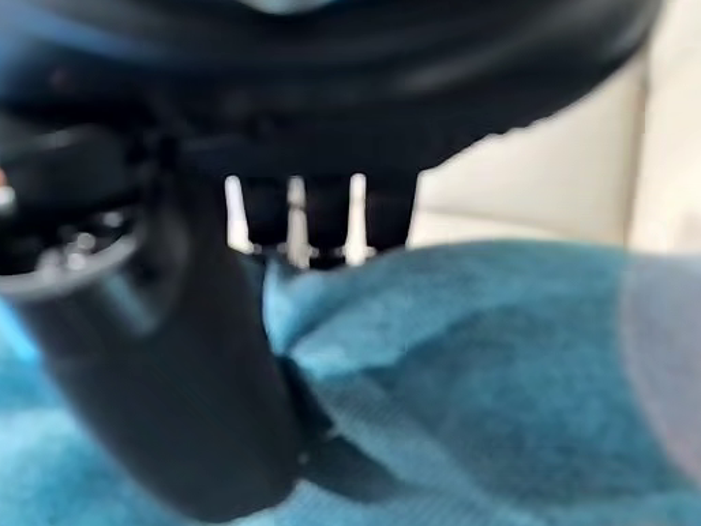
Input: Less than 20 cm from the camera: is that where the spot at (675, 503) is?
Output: yes
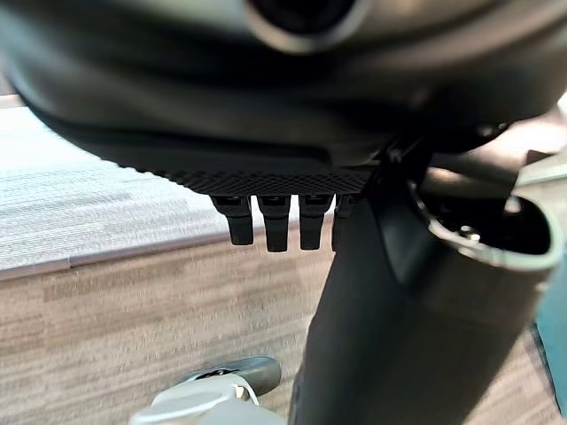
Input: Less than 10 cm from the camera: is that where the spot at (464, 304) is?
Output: yes
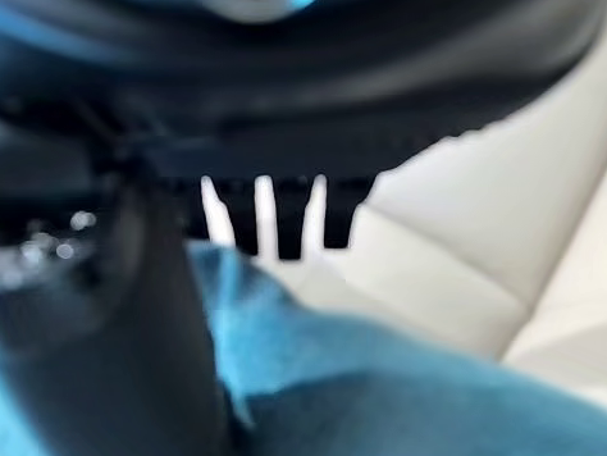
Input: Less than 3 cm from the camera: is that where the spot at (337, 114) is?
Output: no
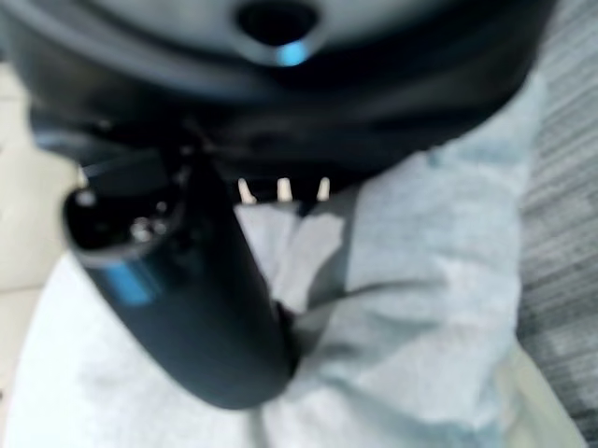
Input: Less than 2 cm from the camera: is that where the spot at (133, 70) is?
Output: no
